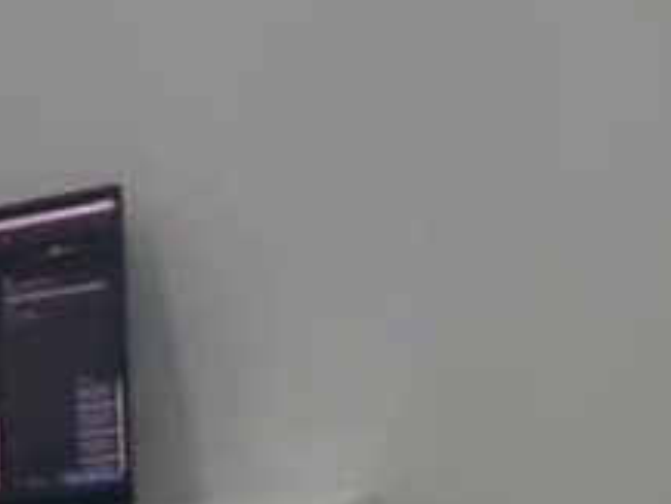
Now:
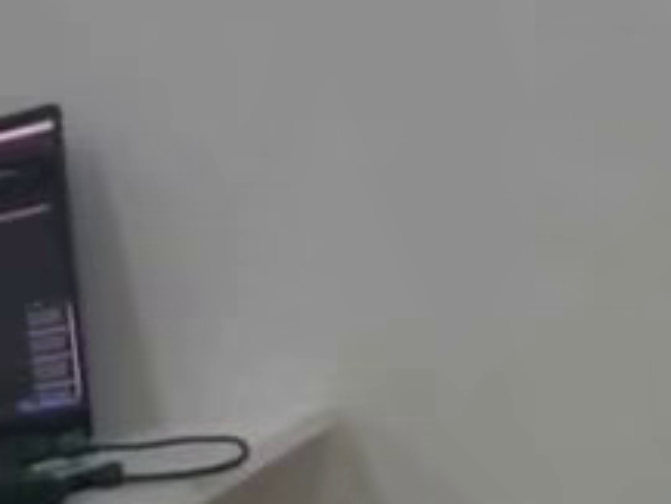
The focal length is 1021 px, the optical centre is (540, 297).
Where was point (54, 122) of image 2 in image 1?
[115, 201]
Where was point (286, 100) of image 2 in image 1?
[340, 191]
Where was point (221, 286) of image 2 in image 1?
[266, 369]
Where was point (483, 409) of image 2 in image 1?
out of view
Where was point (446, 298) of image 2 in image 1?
[488, 393]
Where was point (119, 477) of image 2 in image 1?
out of view
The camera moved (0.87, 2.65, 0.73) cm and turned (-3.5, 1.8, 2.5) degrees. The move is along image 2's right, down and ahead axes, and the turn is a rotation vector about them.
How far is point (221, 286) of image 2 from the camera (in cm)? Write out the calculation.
Same point in image 1: (266, 369)
Lens distortion: small
With the camera's turn undone = (266, 369) rotated by (3.5, -1.8, -2.5) degrees = (234, 320)
Parallax in y = 320 - 286 = 34 px
Pixels from centre = 320 - 297 = 23 px
Depth = (focal length × move down - pixels from centre × move ahead) / parallax = (1021 × 2.65 - 23 × 0.73) / 34 = (2705.65 - 16.79) / 34 = 2688.86 / 34 = 79.1 cm
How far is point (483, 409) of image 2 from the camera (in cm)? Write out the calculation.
Same point in image 1: out of view, so can't triangulate
Estimated depth ≈ 74.0 cm
